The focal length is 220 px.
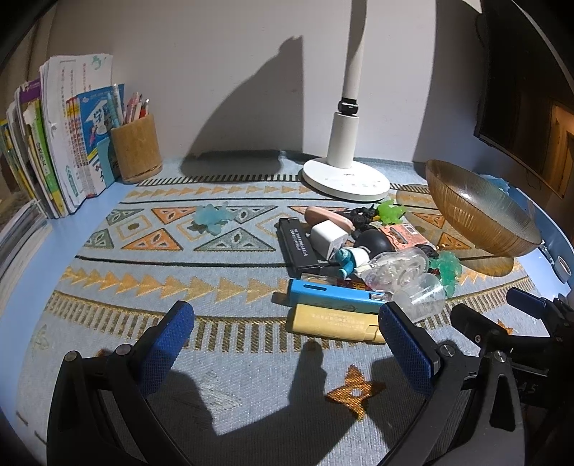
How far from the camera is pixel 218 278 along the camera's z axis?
193 mm

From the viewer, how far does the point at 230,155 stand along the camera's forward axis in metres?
0.425

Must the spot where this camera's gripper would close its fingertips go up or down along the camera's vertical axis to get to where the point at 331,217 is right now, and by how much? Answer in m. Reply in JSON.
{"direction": "up", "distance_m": 0.058}

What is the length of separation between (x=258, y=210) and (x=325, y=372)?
0.686 ft

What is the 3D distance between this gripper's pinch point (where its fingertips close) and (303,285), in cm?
3.6

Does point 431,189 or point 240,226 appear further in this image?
point 431,189

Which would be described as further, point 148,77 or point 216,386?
point 148,77

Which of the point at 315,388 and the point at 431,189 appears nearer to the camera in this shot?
the point at 315,388

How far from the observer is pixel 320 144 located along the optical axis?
42.6 cm

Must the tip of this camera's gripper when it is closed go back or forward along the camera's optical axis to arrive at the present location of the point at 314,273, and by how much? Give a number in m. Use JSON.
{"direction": "forward", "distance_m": 0.069}

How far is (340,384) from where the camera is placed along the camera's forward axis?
12.4 centimetres

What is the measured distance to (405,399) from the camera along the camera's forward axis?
11.0 centimetres

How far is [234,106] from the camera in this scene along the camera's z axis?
1.206 feet

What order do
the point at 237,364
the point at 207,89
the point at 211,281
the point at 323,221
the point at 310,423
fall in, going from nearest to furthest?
the point at 310,423, the point at 237,364, the point at 211,281, the point at 323,221, the point at 207,89

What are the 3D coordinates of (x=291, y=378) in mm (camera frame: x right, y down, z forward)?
(5, 95, 128)

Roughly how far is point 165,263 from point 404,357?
0.709 feet

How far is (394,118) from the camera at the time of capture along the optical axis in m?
0.381

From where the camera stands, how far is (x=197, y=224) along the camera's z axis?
0.254 meters

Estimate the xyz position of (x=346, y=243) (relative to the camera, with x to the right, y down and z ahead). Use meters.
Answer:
(0.069, 0.005, 0.236)

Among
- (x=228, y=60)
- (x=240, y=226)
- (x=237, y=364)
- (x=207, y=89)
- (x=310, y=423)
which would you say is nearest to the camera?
(x=310, y=423)

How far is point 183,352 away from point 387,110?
51.7 centimetres

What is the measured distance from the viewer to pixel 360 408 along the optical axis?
10.9 centimetres

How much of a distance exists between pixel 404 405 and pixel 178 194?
14.74 inches

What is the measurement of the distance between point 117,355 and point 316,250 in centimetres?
19.4

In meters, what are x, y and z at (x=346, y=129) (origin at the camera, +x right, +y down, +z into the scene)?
(0.106, -0.187, 0.331)

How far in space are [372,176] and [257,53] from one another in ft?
1.046

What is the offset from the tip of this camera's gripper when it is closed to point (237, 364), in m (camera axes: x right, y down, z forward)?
(-0.032, 0.052, 0.003)
